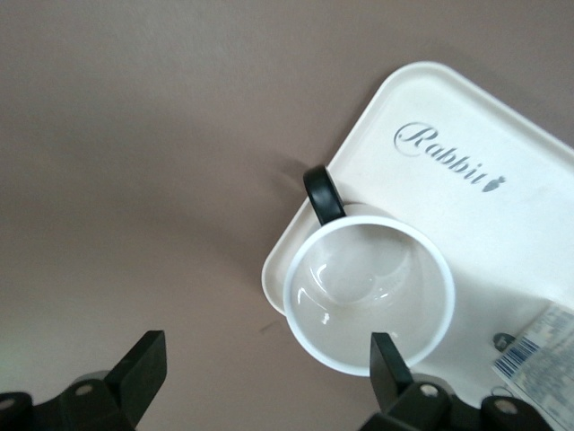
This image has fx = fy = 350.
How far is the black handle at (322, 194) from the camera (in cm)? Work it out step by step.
Real size ≈ 1.7 cm
Opposite edges: (309, 200), (335, 189)
Size in the image = √((335 - 309)² + (200 - 189)²) = 28 px
Depth = focal length · real size / size in the image = 350 · 1.7 / 28 = 21.2 cm
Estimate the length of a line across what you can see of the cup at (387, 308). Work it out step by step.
Real size ≈ 9.5 cm
Opposite edges: (299, 248), (438, 343)
Size in the image = √((438 - 299)² + (343 - 248)²) = 168 px
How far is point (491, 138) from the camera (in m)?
0.25
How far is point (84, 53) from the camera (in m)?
0.28
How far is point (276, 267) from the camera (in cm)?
28.3
